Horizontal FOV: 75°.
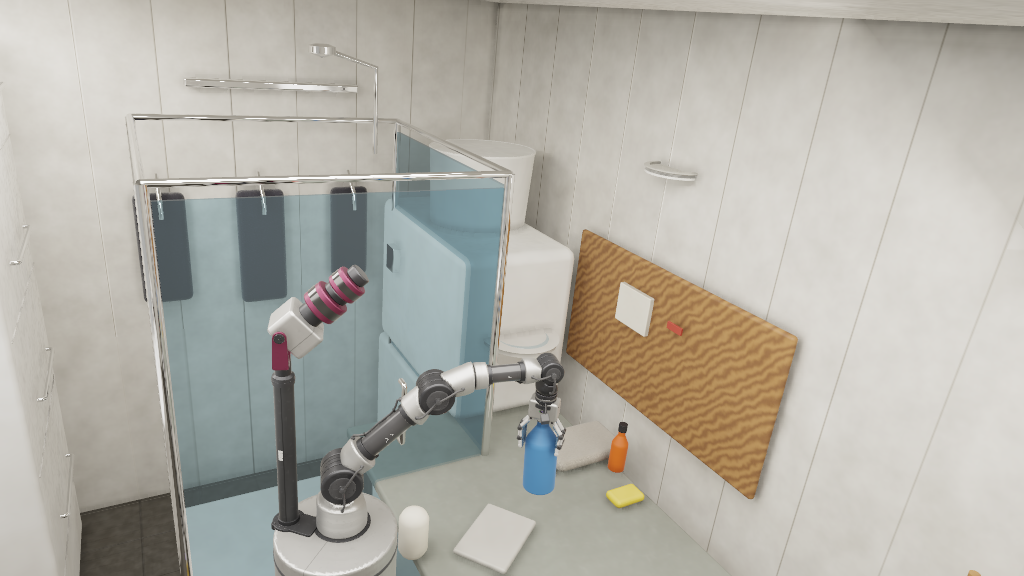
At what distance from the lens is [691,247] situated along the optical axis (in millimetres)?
2528

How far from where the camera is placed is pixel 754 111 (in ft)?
7.248

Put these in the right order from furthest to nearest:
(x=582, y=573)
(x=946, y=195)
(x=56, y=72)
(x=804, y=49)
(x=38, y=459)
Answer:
(x=56, y=72) → (x=38, y=459) → (x=582, y=573) → (x=804, y=49) → (x=946, y=195)

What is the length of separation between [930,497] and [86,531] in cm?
373.6

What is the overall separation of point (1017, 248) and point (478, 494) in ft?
6.185

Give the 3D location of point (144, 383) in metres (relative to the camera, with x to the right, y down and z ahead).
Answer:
(-1.895, 0.493, 3.417)

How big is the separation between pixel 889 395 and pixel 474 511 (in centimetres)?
145.0

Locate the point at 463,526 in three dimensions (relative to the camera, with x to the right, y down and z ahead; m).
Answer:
(-0.175, 0.862, 2.396)

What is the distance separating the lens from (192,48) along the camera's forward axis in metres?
2.978

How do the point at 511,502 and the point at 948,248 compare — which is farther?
the point at 511,502

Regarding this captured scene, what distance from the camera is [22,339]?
2.425m

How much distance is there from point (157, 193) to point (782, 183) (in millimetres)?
2645

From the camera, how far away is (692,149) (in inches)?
97.24

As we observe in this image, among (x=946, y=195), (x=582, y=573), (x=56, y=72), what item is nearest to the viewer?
(x=946, y=195)

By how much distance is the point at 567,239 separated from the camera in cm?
325.3

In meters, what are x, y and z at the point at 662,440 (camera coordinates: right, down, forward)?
(0.635, 0.643, 2.794)

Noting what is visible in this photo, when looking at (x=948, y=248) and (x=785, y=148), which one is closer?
(x=948, y=248)

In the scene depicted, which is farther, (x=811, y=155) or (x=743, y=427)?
(x=743, y=427)

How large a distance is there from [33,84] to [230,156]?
2.635ft

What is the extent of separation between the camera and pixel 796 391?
218.2cm

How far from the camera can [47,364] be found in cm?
292.6

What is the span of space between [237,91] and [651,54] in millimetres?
1919

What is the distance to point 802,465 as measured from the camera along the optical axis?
7.192 ft
